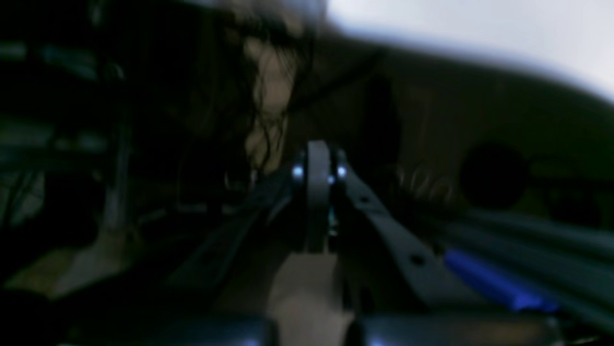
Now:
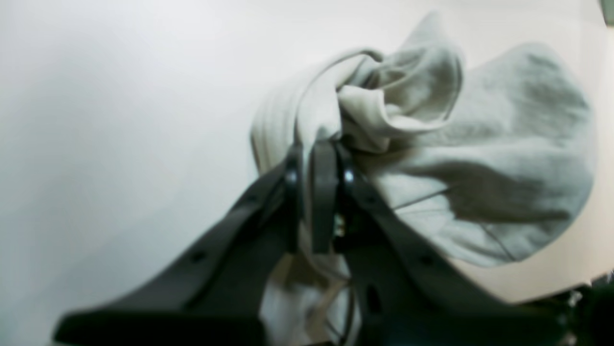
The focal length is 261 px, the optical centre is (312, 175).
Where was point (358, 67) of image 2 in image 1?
out of view
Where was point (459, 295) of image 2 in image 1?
on the gripper
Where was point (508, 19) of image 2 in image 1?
out of view
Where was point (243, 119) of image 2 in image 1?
out of view
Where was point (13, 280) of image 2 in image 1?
out of view
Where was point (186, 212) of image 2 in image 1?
out of view
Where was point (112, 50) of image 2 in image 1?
out of view
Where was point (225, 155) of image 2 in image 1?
out of view
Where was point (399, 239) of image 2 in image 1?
on the gripper
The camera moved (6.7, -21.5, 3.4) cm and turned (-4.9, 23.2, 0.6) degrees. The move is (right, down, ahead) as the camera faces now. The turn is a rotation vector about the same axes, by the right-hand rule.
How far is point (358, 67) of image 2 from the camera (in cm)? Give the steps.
Match in image 1: out of view, so can't triangulate
Depth ~ 14.4 cm
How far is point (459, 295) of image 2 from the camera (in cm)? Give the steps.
Match in image 1: it moves with the camera, so can't triangulate
Depth ~ 5.3 cm
